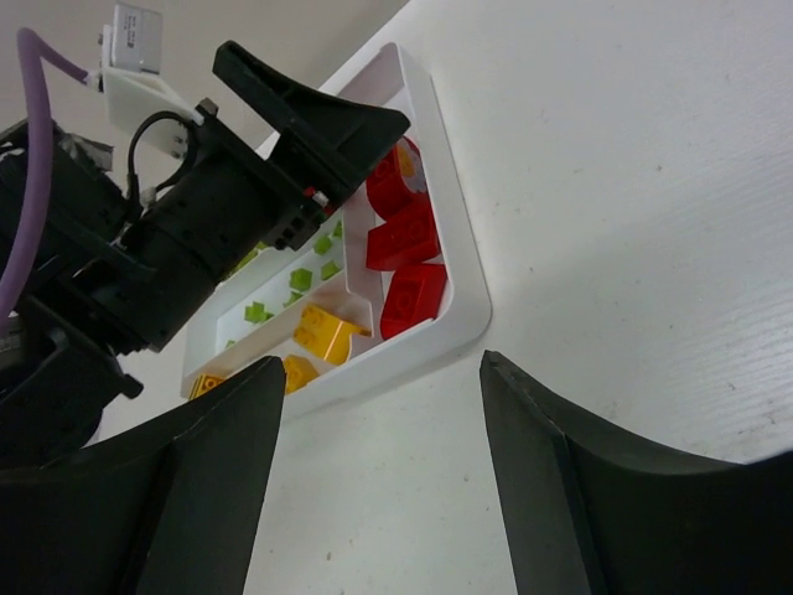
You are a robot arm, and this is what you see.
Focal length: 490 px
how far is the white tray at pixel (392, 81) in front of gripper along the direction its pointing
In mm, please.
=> 353 millimetres more.
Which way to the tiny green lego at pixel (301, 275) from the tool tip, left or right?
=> Left, that's it.
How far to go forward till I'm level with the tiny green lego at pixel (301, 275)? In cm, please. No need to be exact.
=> About 22 centimetres, forward only.
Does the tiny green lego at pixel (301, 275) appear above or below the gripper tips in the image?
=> In the image, the tiny green lego at pixel (301, 275) is above the gripper tips.
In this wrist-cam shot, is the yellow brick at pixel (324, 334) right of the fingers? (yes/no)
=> No
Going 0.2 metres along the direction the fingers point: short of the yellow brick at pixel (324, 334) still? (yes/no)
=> No
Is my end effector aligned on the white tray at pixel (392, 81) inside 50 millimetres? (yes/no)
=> No
